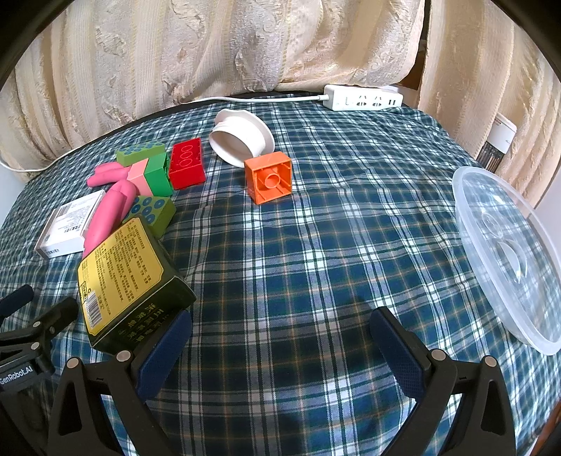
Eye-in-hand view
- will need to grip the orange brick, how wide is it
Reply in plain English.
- The true width of the orange brick is 3.4 centimetres.
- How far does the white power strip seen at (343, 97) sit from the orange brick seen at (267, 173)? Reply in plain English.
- The vector from the orange brick seen at (267, 173) to the white power strip seen at (343, 97) has a length of 27.0 centimetres.
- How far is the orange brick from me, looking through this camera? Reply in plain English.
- From the lens, the orange brick is about 15.0 centimetres away.
